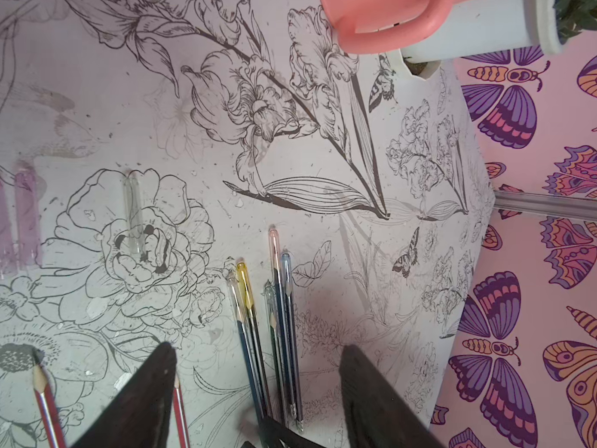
Q: do i go right to grab the red pencil at x=44, y=395? Reply YES or NO.
A: NO
Q: Find the gripper-frame vertical offset from the pointing axis to the red pencil at x=44, y=395.
A: The TCP, moving up or down in the tool frame to center on the red pencil at x=44, y=395, needs to go 83 millimeters down.
Q: How far is the red pencil at x=44, y=395 in front of your fingers, counting only the direction they point?
A: The remaining forward travel before the fingers are even with the red pencil at x=44, y=395 is 38 millimeters.
